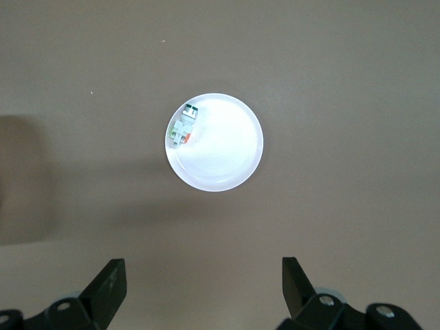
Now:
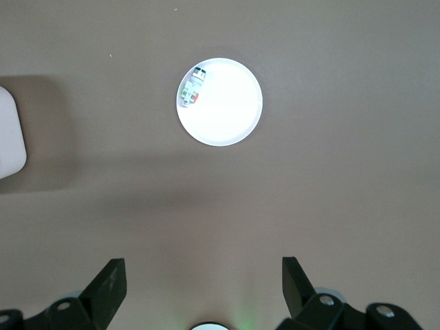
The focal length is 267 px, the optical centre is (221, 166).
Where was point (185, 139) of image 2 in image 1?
[176, 183]
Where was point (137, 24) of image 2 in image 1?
[120, 58]
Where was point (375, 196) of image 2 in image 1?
[396, 244]
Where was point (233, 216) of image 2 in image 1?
[233, 269]
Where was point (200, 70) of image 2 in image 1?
[191, 107]
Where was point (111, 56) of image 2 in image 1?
[91, 93]
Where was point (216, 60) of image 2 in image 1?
[209, 95]
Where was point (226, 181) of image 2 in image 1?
[224, 229]
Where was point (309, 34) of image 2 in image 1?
[314, 64]
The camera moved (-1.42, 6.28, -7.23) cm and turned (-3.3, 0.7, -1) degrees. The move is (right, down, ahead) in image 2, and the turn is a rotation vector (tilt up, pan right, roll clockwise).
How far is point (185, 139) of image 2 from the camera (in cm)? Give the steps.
Same point in image 1: (176, 183)
Lens distortion: small
Corrected for the turn = (176, 183) rotated by (3.3, -0.7, 1) degrees = (173, 167)
Disparity in y = 167 - 139 = 28 px
Pixels from centre = 167 - 166 = 1 px
Depth = (focal length × move down - pixels from centre × move ahead) / disparity = (267 × 6.28 - 1 × (-7.23)) / 28 = (1676.76 - (-7.23)) / 28 = 1683.99 / 28 = 60.1 cm
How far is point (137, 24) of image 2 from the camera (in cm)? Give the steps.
Same point in image 1: (120, 58)
Lens distortion: small
Corrected for the turn = (120, 58) rotated by (3.3, -0.7, 1) degrees = (116, 37)
Disparity in x = 116 - 137 = -21 px
Pixels from centre = 116 - 221 = -105 px
Depth = (focal length × move right - pixels from centre × move ahead) / disparity = (267 × (-1.42) - (-105) × (-7.23)) / (-21) = (-379.14 - 759.15) / (-21) = -1138.29 / (-21) = 54.2 cm
